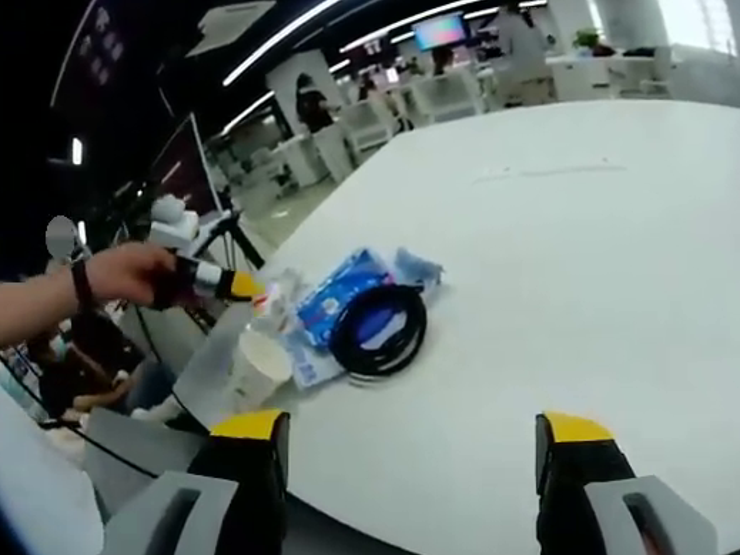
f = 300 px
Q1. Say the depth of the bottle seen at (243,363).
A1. Close to 28.8 cm.

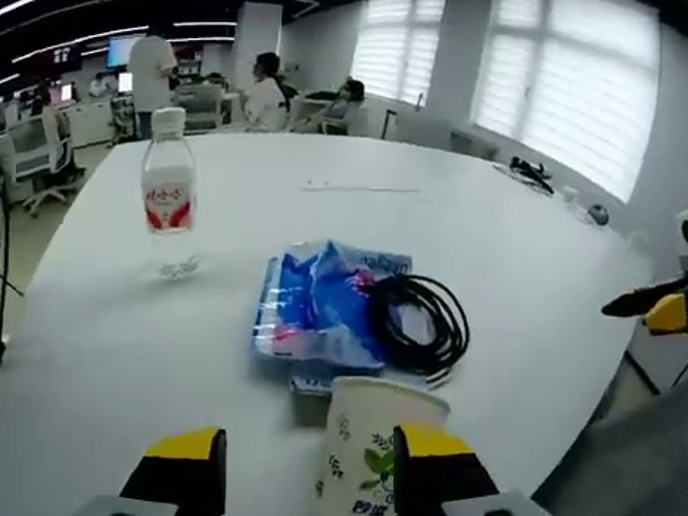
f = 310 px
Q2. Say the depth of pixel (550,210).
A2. Close to 103.9 cm.

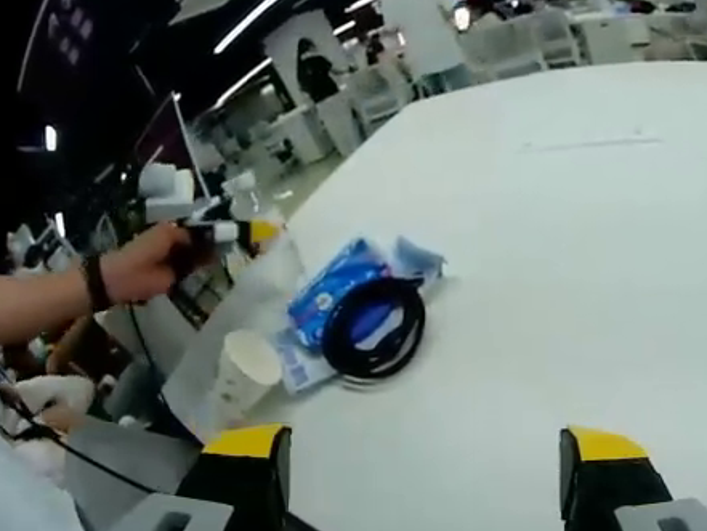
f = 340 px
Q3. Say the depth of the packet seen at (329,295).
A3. Close to 40.1 cm.

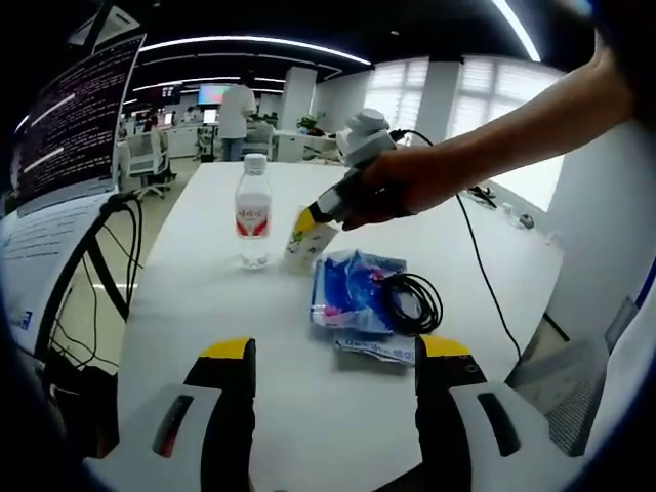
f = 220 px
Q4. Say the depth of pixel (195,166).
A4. Close to 340.7 cm.

